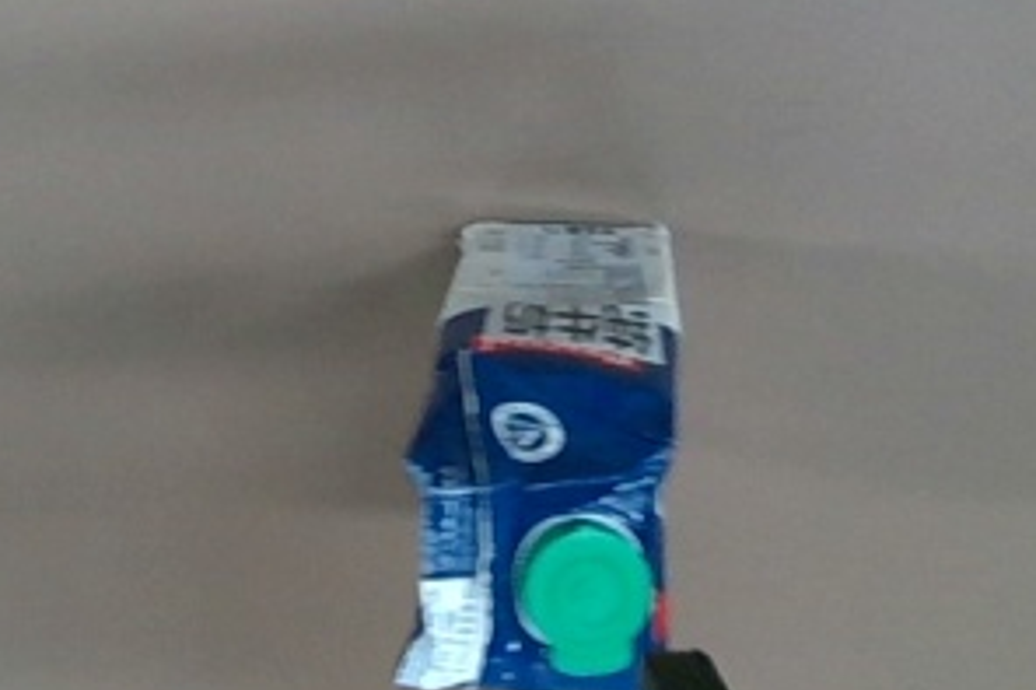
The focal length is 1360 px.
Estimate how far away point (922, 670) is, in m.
0.525
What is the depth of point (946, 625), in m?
0.519
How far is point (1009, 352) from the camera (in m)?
0.491
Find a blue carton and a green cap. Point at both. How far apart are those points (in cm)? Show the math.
Blue carton: at (544, 439), depth ~ 34.2 cm
Green cap: at (582, 572), depth ~ 32.7 cm
Gap in the image plane ~ 3.0 cm
Depth gap = 34.2 - 32.7 = 1.5 cm
Distance = sqrt(gap in the image plane**2 + depth gap**2) = sqrt(3.0**2 + 1.5**2) = 3.4 cm
